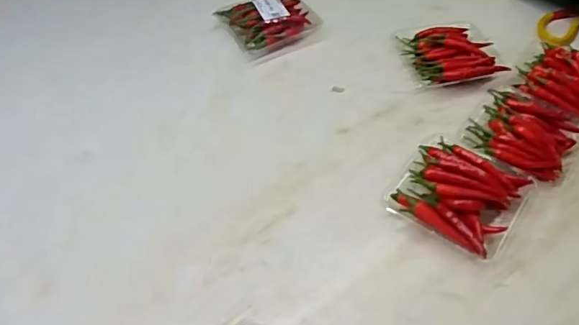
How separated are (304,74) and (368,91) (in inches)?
3.68

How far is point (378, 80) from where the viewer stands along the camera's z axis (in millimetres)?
686

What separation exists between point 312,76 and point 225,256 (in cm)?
28.6

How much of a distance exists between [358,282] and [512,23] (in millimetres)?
499

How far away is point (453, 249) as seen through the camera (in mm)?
517

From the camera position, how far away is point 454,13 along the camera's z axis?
79.9 cm

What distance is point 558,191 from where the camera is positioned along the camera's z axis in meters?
0.556

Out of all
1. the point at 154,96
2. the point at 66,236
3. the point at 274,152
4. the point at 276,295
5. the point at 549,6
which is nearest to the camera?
the point at 276,295

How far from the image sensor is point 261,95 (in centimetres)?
68.8

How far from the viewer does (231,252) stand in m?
0.539

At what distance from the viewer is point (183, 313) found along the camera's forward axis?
50.4cm

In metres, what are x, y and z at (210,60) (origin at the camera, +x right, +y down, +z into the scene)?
(-0.112, -0.149, 0.737)

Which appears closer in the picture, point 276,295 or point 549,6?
point 276,295

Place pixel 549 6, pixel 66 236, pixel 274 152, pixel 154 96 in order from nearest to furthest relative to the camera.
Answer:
pixel 66 236 → pixel 274 152 → pixel 154 96 → pixel 549 6

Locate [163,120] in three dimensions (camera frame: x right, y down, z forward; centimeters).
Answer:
(-15.9, -5.6, 66.5)

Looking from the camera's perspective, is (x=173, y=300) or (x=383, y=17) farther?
(x=383, y=17)

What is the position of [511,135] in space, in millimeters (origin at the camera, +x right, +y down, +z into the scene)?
(254, -32, 575)

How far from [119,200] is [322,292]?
9.62 inches

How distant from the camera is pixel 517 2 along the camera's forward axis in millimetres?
796

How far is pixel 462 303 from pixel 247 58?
16.78 inches

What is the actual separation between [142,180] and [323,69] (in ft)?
0.921

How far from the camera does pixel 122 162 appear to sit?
2.053 ft

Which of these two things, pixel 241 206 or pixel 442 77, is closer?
pixel 241 206
